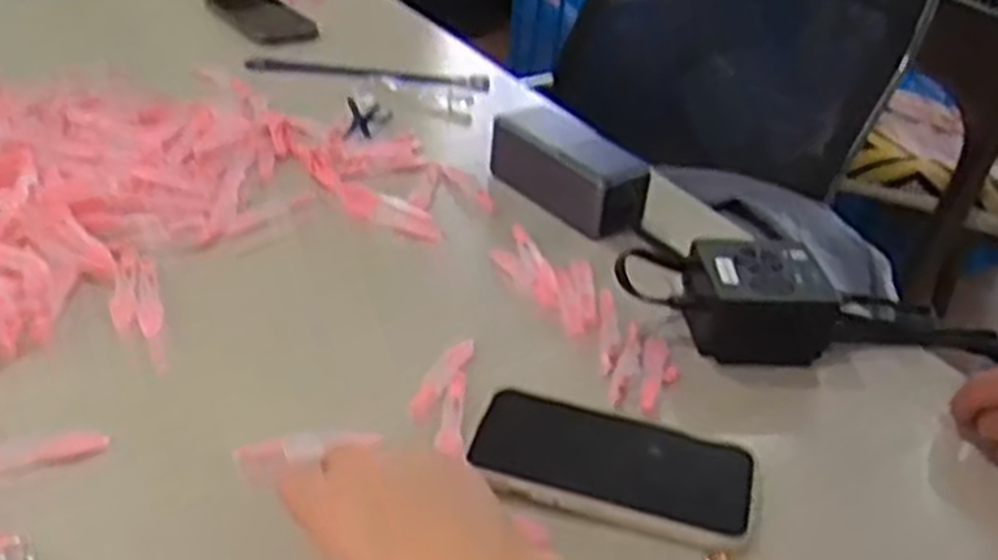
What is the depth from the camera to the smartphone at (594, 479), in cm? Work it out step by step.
Edge pixels: (474, 433), (753, 506)
True size across the view ≈ 14.7 cm
Apparent size = √((753 - 474)² + (506 - 433)²) = 288 px
Focal length ≈ 1000 px
Distance from the camera = focal length × true size / apparent size = 1000 × 14.7 / 288 = 51.0 cm
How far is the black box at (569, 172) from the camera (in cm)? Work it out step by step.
Edge pixels: (493, 120), (642, 214)
True size across the view ≈ 13.2 cm
Apparent size = √((642 - 493)² + (214 - 120)²) = 176 px
Distance from the camera = focal length × true size / apparent size = 1000 × 13.2 / 176 = 75.0 cm
